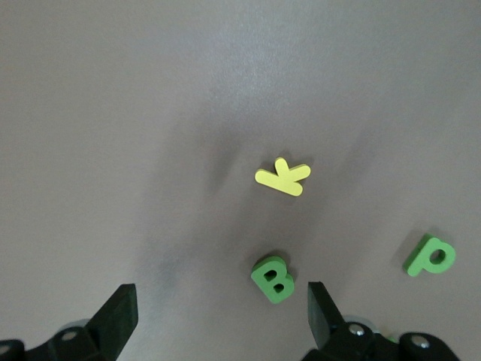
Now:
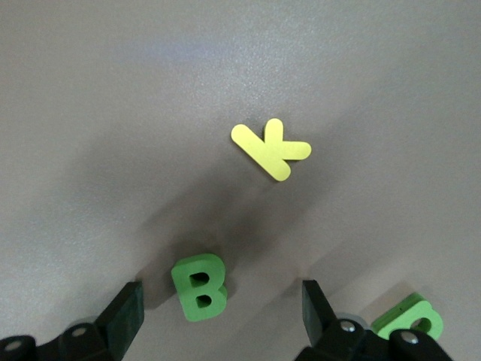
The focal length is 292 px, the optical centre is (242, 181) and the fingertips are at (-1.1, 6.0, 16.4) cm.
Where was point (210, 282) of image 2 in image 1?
[278, 274]
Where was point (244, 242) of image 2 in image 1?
[291, 241]
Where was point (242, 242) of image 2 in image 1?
[289, 242]
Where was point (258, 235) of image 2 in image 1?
[298, 233]
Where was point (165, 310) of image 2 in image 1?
[257, 301]
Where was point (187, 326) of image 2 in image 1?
[275, 307]
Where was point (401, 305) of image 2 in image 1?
[418, 246]
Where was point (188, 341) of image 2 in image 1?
[279, 317]
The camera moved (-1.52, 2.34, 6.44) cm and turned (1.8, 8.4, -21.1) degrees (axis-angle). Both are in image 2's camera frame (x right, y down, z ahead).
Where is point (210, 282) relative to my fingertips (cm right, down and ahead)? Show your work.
Match in image 1: (278, 274)
Lens distortion: small
Corrected for the turn = (278, 274) rotated by (-1.8, -8.4, 21.1) degrees = (198, 283)
Disparity in x = 198 − 210 = -12 px
Pixels from centre = 198 − 242 = -44 px
Depth = (focal length × move right − pixels from centre × move ahead) ÷ disparity = (292 × (-1.52) − (-44) × 6.44) ÷ (-12) = (-443.84 − (-283.36)) ÷ (-12) = -160.48 ÷ (-12) = 13.4 cm
Right of the camera = (x − centre x) × depth ÷ focal length = (210 − 242) × 13.4 ÷ 292 = -1.5 cm
Down from the camera = (y − centre y) × depth ÷ focal length = (282 − 181) × 13.4 ÷ 292 = 4.6 cm
From the fingertips = (right, down, depth) − fingertips = (-1.5, 4.6, 13.4) − (-1.1, 6.0, 16.4) = (-0.4, -1.4, -3.0) cm
Between the fingers? maybe
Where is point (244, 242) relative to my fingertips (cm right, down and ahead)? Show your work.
Match in image 1: (291, 241)
Lens distortion: small
Corrected for the turn = (291, 241) rotated by (-1.8, -8.4, 21.1) degrees = (222, 256)
Disparity in x = 222 − 244 = -22 px
Pixels from centre = 222 − 242 = -20 px
Depth = (focal length × move right − pixels from centre × move ahead) ÷ disparity = (292 × (-1.52) − (-20) × 6.44) ÷ (-22) = (-443.84 − (-128.8)) ÷ (-22) = -315.04 ÷ (-22) = 14.3 cm
Right of the camera = (x − centre x) × depth ÷ focal length = (244 − 242) × 14.3 ÷ 292 = 0.1 cm
Down from the camera = (y − centre y) × depth ÷ focal length = (242 − 181) × 14.3 ÷ 292 = 3.0 cm
From the fingertips = (right, down, depth) − fingertips = (0.1, 3.0, 14.3) − (-1.1, 6.0, 16.4) = (1.2, -3.0, -2.1) cm
Between the fingers? no
